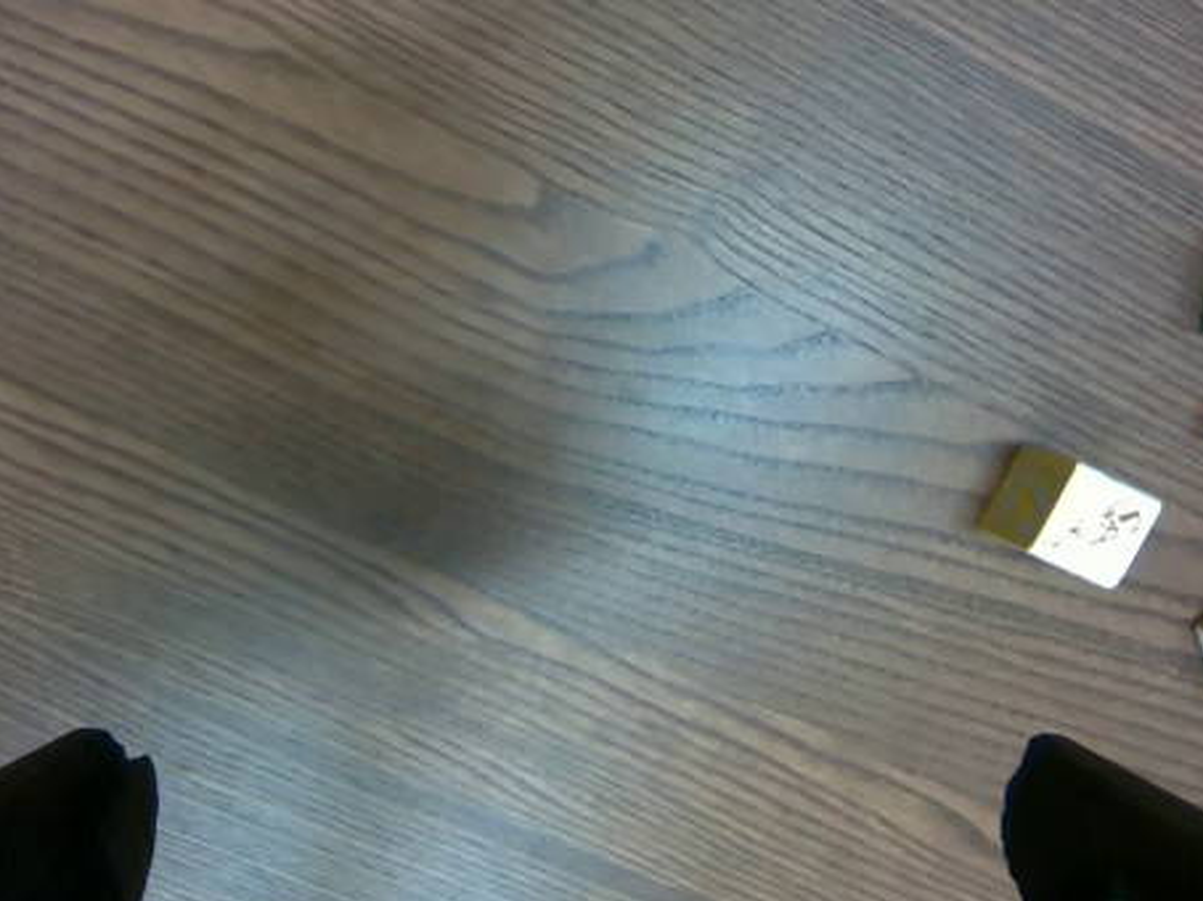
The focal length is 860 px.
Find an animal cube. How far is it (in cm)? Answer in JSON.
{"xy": [1066, 512], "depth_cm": 25.0}
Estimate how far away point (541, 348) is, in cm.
26.4
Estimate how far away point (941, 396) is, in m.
0.274
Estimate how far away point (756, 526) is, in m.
0.278
